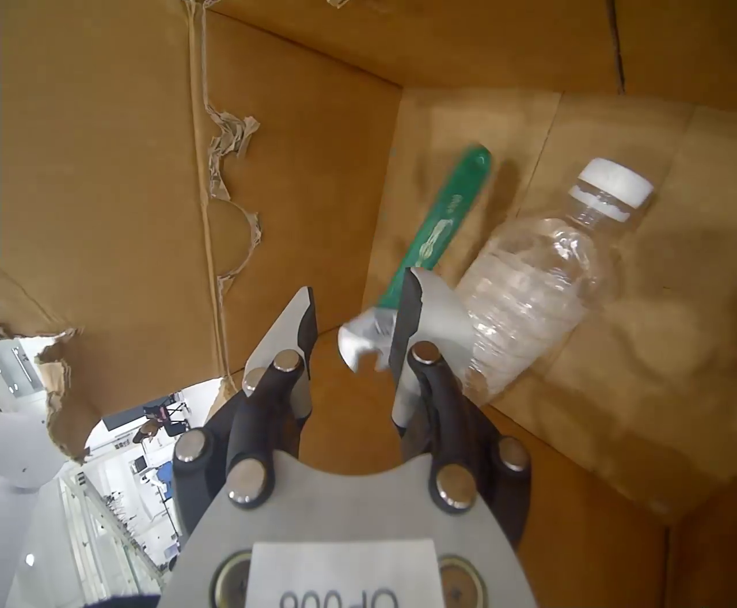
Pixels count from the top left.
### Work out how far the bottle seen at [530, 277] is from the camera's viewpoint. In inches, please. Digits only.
6.4

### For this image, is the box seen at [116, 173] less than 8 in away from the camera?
Yes

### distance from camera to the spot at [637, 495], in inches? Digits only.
6.2

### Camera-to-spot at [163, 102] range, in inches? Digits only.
4.9

